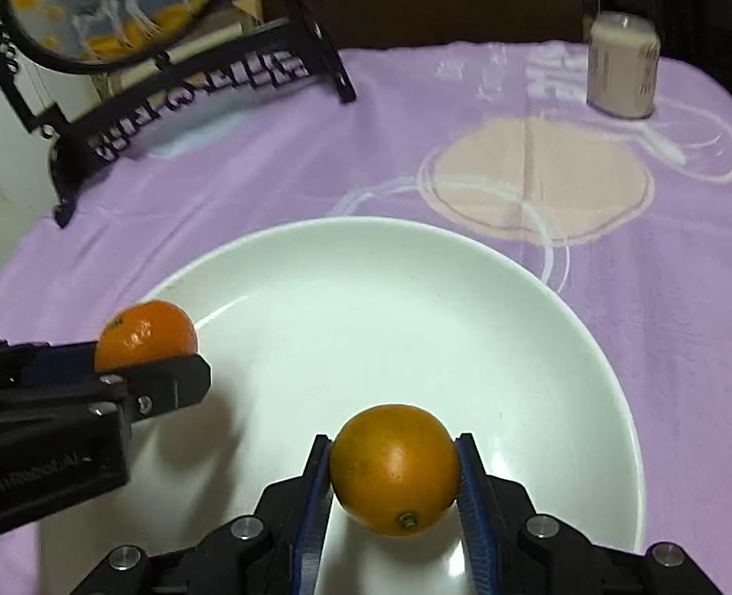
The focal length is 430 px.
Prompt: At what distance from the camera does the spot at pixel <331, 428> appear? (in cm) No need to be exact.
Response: 17 centimeters

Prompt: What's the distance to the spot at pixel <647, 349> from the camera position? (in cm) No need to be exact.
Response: 16 centimeters

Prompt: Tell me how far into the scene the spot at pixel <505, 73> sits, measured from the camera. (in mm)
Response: 395 millimeters

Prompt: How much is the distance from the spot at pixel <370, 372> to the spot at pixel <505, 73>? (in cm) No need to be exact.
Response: 38 centimeters

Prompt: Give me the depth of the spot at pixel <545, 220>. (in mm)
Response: 229 millimeters

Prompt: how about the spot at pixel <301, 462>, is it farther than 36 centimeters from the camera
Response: No

